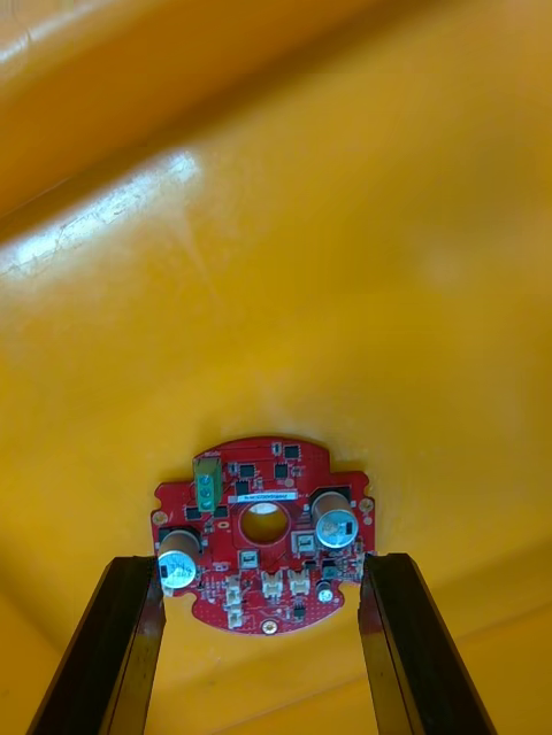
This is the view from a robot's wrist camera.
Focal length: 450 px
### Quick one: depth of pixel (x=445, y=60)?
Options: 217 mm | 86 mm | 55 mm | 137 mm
137 mm

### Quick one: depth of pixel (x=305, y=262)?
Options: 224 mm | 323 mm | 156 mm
156 mm

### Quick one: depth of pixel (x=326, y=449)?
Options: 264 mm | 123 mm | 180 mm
180 mm

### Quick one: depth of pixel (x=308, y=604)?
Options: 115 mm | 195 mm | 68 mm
195 mm

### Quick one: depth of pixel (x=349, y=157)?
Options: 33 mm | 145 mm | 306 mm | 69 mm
145 mm

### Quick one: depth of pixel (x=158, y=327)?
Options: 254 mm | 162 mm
162 mm

